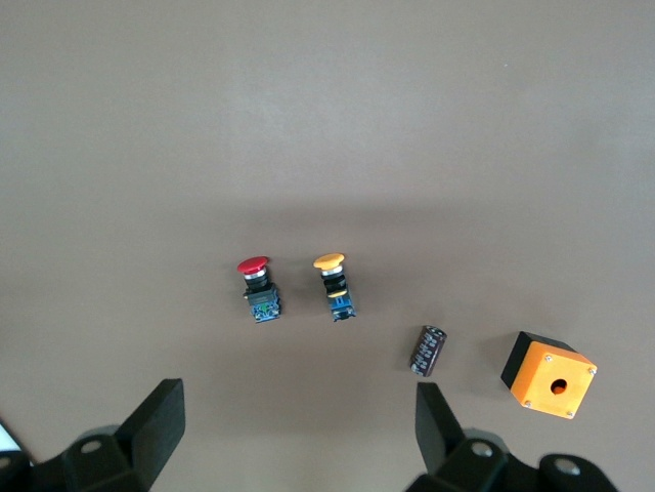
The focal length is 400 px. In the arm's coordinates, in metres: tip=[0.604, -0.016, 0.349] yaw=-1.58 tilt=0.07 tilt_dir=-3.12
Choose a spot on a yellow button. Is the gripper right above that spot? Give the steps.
Yellow button: pixel (329, 261)
Where the gripper would land: (317, 242)
Offset right in the picture ≈ 0.013 m
Offset up in the picture ≈ -0.019 m
Picture right, in the arm's axes = (cos(yaw), sin(yaw)) = (cos(-1.58), sin(-1.58)) = (-0.009, -1.000)
Picture up, in the arm's axes = (-sin(yaw), cos(yaw)) = (1.000, -0.009)
Move = offset right * picture right + offset up * picture up = 0.013 * (-0.009, -1.000) + (-0.019) * (1.000, -0.009) = (-0.019, -0.013) m
Goal = tip + move = (0.604, -0.016) + (-0.019, -0.013) = (0.585, -0.029) m
Distance to move = sqrt((-0.019)^2 + (-0.013)^2) = 0.023 m
Lined up (within 0.02 m)? 0.023 >= 0.02, so no
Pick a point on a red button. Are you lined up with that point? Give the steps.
Red button: pixel (251, 265)
Where the gripper would land: (317, 242)
Offset right in the picture ≈ -0.083 m
Offset up in the picture ≈ -0.024 m
Picture right, in the arm's axes = (cos(yaw), sin(yaw)) = (cos(-1.58), sin(-1.58)) = (-0.009, -1.000)
Picture up, in the arm's axes = (-sin(yaw), cos(yaw)) = (1.000, -0.009)
Move = offset right * picture right + offset up * picture up = -0.083 * (-0.009, -1.000) + (-0.024) * (1.000, -0.009) = (-0.023, 0.083) m
Goal = tip + move = (0.604, -0.016) + (-0.023, 0.083) = (0.581, 0.067) m
Distance to move = sqrt((-0.023)^2 + 0.083^2) = 0.086 m
Lined up (within 0.02 m)? 0.086 >= 0.02, so no
